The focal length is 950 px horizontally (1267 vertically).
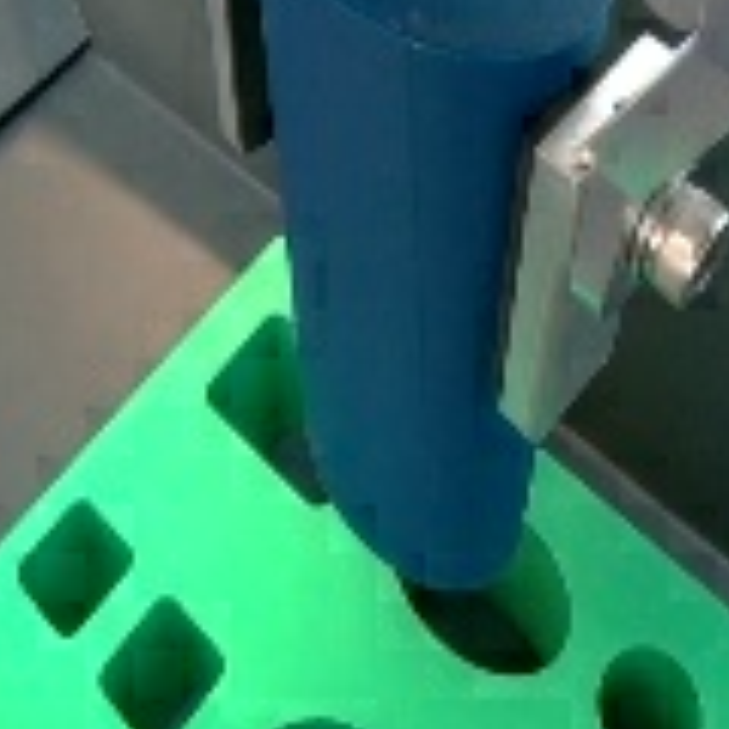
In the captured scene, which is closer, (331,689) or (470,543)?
(470,543)

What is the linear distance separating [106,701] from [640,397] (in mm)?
188

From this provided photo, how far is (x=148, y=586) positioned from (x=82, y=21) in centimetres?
26.7

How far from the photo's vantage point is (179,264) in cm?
39.6

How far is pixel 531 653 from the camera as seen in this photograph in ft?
1.000

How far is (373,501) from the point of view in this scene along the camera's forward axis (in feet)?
0.552

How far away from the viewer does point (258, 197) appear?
1.350 feet

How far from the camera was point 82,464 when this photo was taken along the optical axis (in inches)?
11.51

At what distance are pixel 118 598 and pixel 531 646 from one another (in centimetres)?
13.1

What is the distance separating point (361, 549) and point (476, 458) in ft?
0.391

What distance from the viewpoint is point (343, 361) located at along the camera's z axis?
0.500 ft

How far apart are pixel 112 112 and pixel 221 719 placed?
0.261m

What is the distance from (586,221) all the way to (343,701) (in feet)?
0.537

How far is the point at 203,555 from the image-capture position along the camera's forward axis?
0.275 meters

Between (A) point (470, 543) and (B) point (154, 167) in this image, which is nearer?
(A) point (470, 543)

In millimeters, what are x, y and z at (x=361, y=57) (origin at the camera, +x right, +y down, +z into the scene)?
(0, -28, 118)

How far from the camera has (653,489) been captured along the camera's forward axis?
33.3cm

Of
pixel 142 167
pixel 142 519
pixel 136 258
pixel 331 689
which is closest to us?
pixel 331 689

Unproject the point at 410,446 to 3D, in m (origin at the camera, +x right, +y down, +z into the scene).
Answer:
(0.008, 0.010, 0.157)

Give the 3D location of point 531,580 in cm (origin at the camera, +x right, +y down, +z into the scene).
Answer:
(5.1, 4.9, 28.7)

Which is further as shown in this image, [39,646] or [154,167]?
[154,167]

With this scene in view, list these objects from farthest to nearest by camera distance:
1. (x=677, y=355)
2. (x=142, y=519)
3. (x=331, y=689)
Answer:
1. (x=677, y=355)
2. (x=142, y=519)
3. (x=331, y=689)

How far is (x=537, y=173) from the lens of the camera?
115 mm
